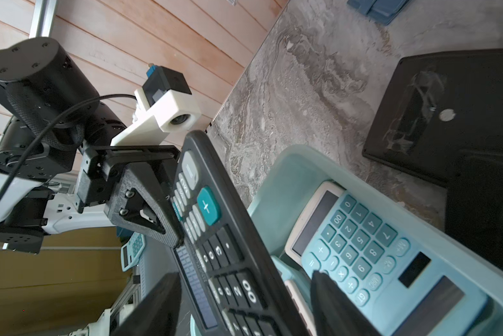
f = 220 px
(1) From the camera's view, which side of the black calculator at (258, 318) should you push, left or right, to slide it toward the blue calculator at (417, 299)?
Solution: left
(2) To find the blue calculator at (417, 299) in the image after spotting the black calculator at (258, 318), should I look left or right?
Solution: right
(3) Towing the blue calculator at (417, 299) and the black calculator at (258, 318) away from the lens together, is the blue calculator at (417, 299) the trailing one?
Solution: no
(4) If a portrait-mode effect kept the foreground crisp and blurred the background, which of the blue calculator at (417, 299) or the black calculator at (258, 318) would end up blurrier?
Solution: the blue calculator
